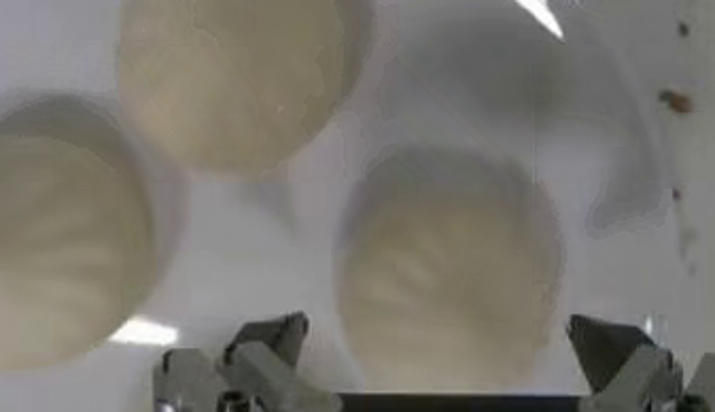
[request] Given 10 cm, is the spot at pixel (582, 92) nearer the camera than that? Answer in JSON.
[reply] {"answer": false}
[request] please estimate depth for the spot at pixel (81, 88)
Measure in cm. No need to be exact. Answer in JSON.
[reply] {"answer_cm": 25}
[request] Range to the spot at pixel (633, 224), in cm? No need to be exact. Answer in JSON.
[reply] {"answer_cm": 25}
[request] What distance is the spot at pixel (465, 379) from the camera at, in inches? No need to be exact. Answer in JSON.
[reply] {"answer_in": 10}
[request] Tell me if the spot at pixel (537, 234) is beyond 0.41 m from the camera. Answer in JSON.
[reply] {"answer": false}
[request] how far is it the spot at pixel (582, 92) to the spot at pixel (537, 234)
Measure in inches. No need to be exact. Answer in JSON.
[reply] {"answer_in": 2}
